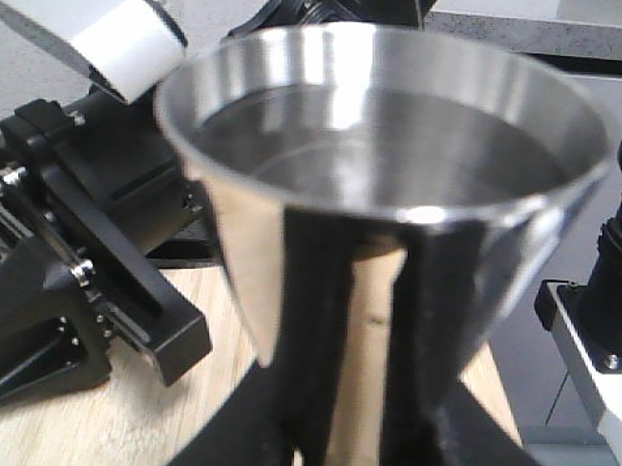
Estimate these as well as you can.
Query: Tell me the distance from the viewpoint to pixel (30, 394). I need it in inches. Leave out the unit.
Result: 8.7
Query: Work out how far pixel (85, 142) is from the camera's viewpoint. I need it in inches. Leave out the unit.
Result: 9.0
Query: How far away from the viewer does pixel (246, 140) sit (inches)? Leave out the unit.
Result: 3.5
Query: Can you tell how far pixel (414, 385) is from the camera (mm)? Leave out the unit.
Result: 71
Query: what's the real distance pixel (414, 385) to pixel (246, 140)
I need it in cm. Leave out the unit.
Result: 4.0
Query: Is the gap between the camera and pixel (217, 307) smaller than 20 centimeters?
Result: No.
